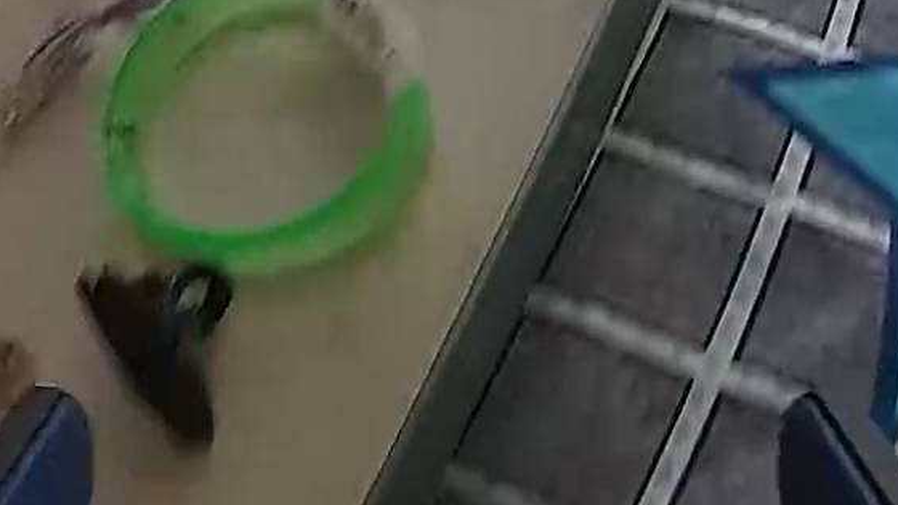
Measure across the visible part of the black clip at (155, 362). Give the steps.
Actual size ≈ 3.0 cm
Edge pixels: (155, 266), (155, 417)
Apparent size = 417 - 266 = 151 px
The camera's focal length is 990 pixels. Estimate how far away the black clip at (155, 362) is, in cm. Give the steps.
Distance from the camera = focal length × actual size / apparent size = 990 × 3.0 / 151 = 19.7 cm
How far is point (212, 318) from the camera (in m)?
0.199
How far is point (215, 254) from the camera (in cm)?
19.9
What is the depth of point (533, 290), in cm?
19.8
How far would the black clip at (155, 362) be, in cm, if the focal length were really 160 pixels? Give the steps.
Distance from the camera = focal length × actual size / apparent size = 160 × 3.0 / 151 = 3.2 cm
